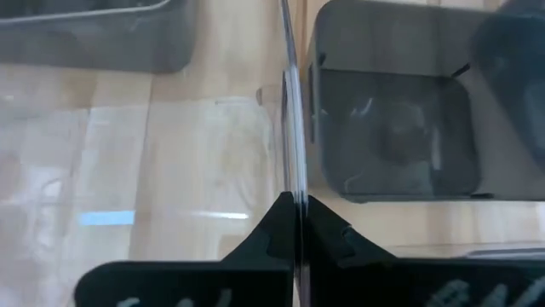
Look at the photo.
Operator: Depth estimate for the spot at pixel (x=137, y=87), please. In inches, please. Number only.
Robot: 9.6
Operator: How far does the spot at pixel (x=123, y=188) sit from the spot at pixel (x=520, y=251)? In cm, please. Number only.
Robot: 35.8
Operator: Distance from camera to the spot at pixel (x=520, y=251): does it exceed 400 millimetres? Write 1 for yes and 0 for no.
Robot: 0
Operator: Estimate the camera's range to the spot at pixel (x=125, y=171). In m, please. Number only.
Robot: 0.226
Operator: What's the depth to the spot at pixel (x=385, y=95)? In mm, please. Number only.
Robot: 270
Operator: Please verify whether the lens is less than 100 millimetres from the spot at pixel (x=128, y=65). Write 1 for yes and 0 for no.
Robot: 0
